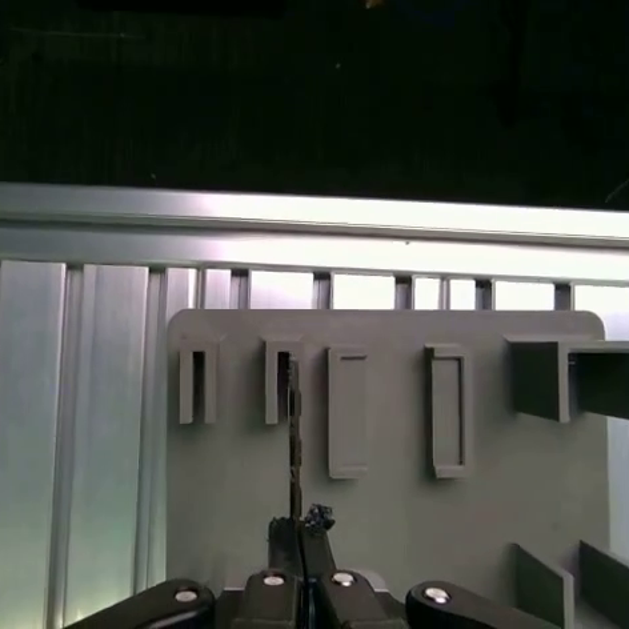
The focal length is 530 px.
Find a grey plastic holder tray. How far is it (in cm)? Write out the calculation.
Location: (453, 428)
Edges: (168, 466), (607, 470)
Apparent size = sqrt((607 - 168)**2 + (470 - 466)**2) = 439 px
Actual size ~ 20.6 cm
Distance from the camera = focal length * actual size / apparent size = 530 * 20.6 / 439 = 24.9 cm
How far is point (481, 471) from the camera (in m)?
0.24
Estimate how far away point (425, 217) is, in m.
0.26
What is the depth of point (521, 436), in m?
0.25
